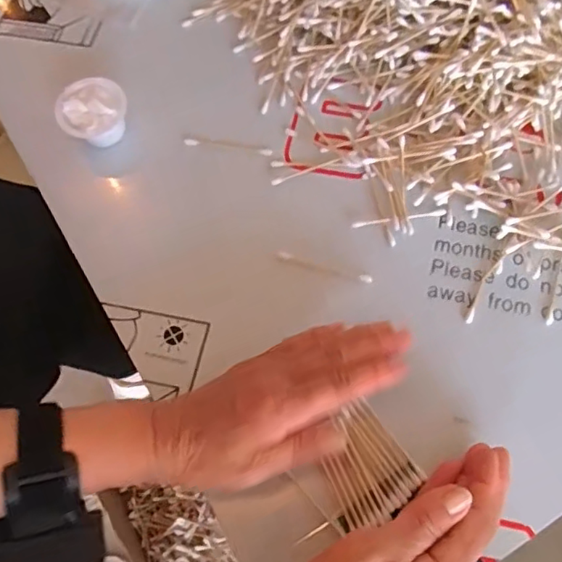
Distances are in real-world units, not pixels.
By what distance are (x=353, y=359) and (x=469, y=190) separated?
0.167 meters

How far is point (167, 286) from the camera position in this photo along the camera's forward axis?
42.2 centimetres

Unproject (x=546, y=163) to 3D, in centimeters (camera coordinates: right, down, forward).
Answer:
(20.1, -8.9, 42.4)

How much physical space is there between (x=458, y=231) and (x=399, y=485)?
7.35 inches

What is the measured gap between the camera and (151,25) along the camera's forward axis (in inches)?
20.22

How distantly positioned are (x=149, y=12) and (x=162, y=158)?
0.146 metres

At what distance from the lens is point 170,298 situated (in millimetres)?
417

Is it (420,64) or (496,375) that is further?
(420,64)

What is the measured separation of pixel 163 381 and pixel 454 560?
0.217 metres

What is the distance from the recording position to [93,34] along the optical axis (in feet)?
1.681

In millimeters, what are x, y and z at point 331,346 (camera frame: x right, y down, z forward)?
(31, 40, 340)

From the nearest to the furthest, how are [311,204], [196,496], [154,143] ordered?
[311,204], [154,143], [196,496]

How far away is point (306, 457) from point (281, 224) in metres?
0.182

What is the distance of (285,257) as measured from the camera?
1.365 ft

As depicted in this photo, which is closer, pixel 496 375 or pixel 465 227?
pixel 496 375

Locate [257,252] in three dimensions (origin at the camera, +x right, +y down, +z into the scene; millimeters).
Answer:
(-17, -21, 420)

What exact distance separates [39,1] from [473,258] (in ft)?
1.442

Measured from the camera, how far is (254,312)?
40.4 cm

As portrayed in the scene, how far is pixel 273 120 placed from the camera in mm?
462

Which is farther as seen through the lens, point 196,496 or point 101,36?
point 196,496

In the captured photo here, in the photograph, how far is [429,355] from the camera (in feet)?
1.243

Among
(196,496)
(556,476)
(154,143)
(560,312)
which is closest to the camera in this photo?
(556,476)

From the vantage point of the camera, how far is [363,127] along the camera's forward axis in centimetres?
45.1
